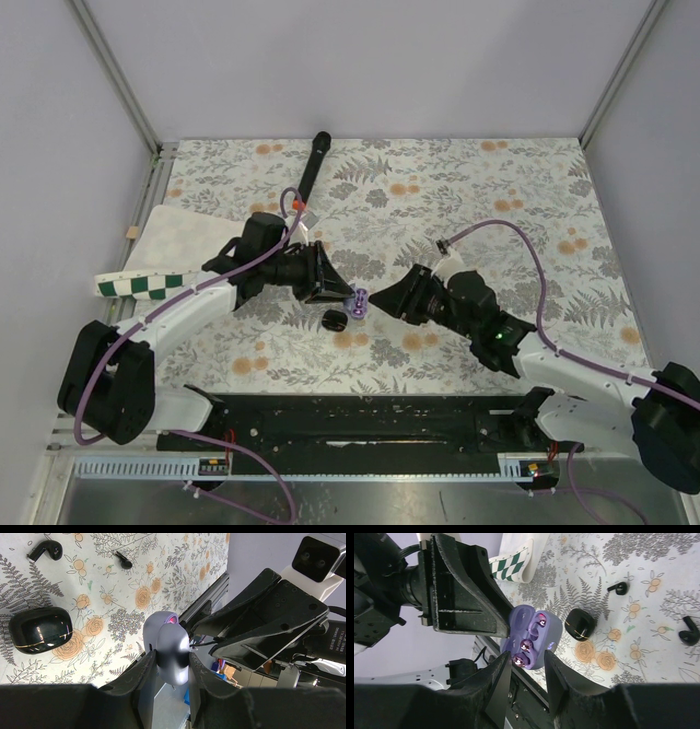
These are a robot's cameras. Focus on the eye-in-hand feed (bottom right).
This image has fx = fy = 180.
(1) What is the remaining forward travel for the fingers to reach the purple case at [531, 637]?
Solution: Close to 2.8 centimeters.
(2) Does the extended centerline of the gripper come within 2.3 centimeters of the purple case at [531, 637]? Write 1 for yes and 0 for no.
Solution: 1
